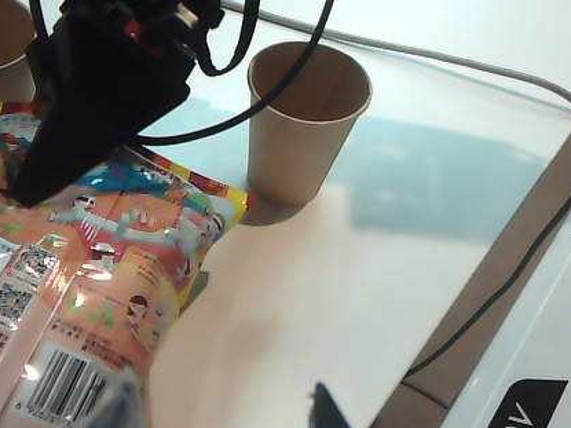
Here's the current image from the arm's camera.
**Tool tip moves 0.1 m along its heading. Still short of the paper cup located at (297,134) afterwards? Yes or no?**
yes

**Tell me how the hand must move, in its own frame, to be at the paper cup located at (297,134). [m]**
right: 0.015, down: 0.083, forward: 0.255

